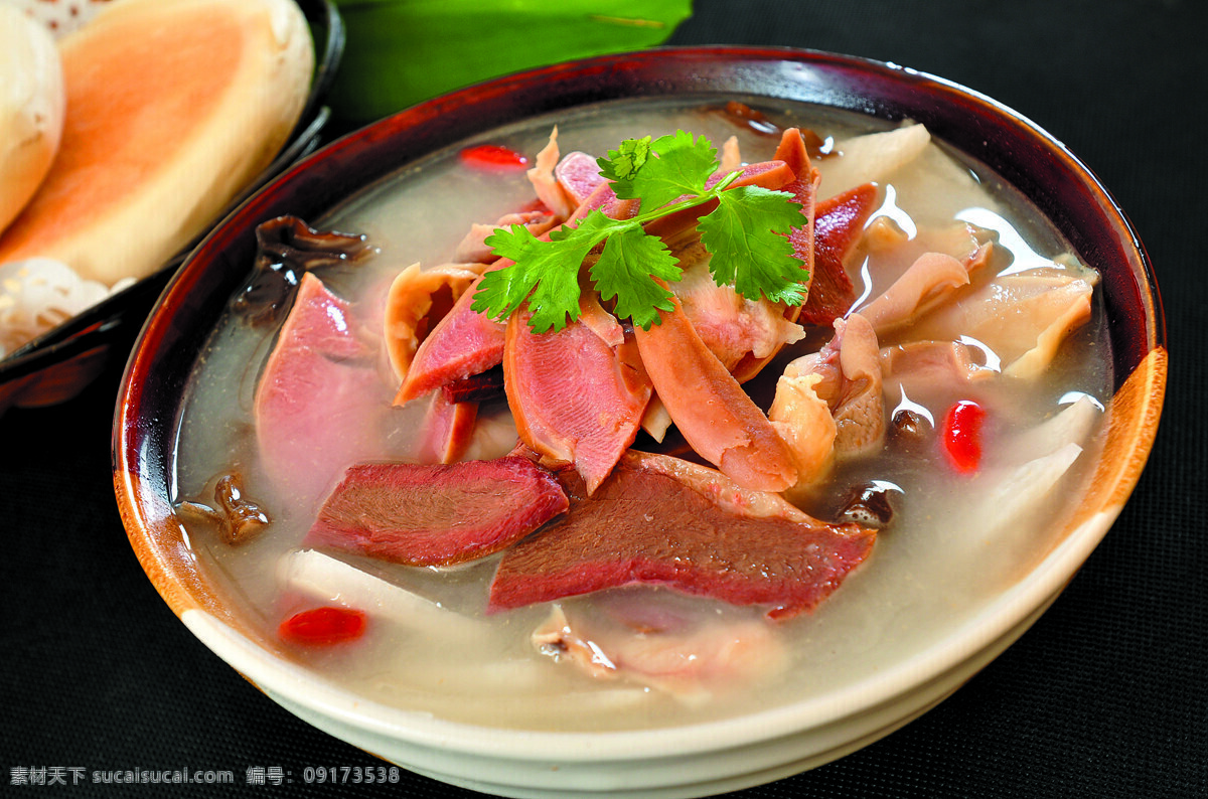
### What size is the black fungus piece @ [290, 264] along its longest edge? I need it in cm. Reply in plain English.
The real-world length of the black fungus piece @ [290, 264] comes to approximately 3.7 centimeters.

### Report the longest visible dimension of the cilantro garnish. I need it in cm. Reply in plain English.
The longest visible dimension of the cilantro garnish is 6.8 centimeters.

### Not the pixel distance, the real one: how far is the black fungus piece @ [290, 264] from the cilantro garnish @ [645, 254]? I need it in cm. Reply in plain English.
distance from the black fungus piece @ [290, 264] to the cilantro garnish @ [645, 254] is roughly 10.7 centimeters

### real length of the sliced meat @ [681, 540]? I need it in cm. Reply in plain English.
The span of the sliced meat @ [681, 540] along its longest direction is 7.2 centimeters.

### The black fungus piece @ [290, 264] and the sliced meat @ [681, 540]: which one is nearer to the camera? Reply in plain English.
For the black fungus piece @ [290, 264] versus the sliced meat @ [681, 540], closer to the camera is the sliced meat.

